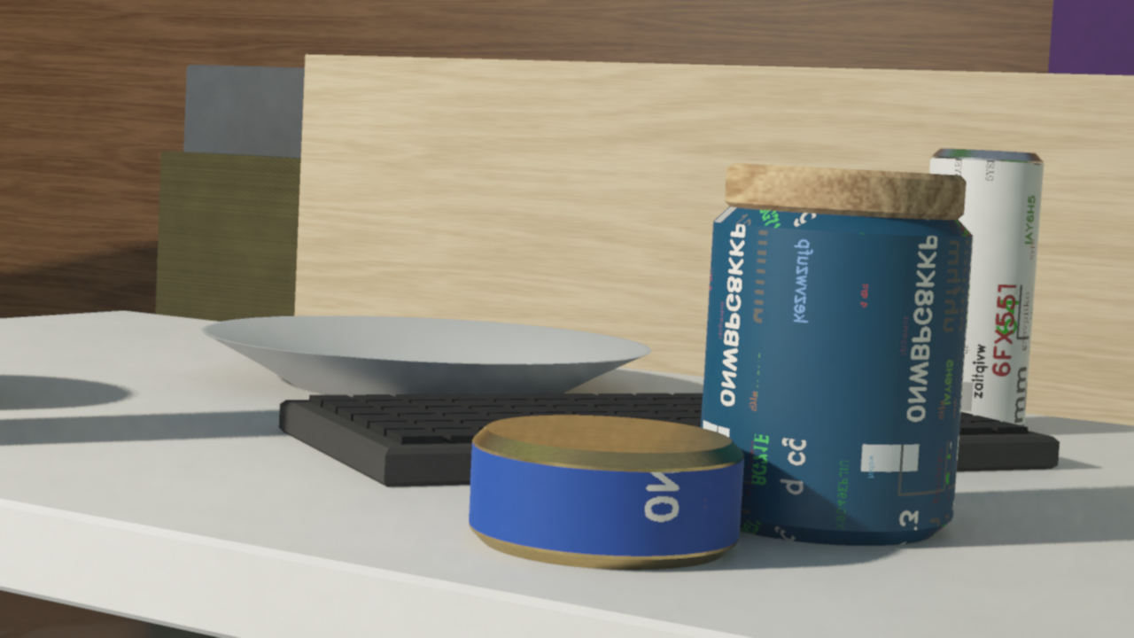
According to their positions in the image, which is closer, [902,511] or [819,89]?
[902,511]

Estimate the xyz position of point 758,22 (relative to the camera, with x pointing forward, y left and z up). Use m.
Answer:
(3.214, -0.323, 0.500)

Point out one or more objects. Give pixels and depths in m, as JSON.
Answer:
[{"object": "jar", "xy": [840, 349], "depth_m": 0.606}]

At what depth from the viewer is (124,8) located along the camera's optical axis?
3.581 m

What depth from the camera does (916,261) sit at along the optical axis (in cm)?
60.8

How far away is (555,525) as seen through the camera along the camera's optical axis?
56.0 centimetres

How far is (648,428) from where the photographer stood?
61.3cm

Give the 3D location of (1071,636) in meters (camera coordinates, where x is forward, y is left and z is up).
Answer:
(0.510, -0.135, -0.085)

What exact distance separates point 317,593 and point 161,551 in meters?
0.060

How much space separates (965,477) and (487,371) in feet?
0.739

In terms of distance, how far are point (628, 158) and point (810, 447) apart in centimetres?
74.0

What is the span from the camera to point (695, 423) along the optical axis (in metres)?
0.765

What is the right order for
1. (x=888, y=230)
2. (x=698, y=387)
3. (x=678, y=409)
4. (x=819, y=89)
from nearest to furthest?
(x=888, y=230)
(x=678, y=409)
(x=698, y=387)
(x=819, y=89)

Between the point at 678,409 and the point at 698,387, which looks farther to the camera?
the point at 698,387

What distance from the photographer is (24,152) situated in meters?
3.668

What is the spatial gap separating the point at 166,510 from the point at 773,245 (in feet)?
0.701

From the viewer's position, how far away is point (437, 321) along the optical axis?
1080 mm

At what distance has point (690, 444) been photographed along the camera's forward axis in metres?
0.583
